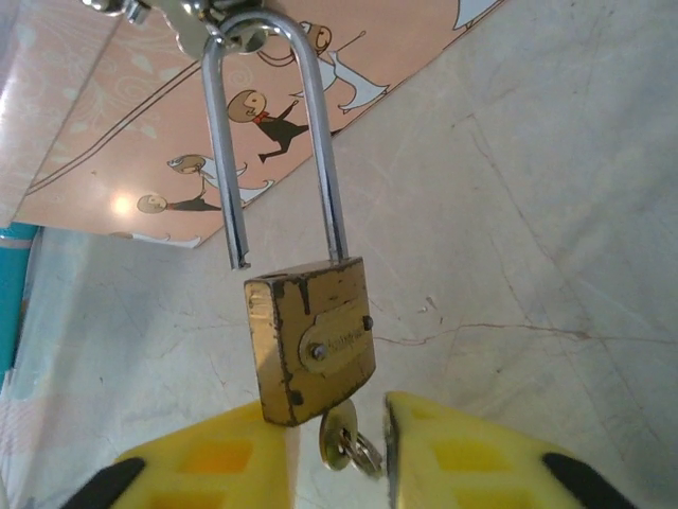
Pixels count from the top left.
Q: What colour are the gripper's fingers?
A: The gripper's fingers are mainly yellow.
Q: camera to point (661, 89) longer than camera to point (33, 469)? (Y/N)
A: N
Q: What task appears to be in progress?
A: Handling or removing a padlock
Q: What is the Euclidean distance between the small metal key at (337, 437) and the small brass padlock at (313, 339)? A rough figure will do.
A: 27 mm
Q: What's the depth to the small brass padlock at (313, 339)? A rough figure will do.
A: 77 mm
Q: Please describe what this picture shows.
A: An open padlock hangs from a metal clasp on a pink item decorated with cartoon figures, above a pale veined surface, with two yellow gripper fingers at the lower edge.
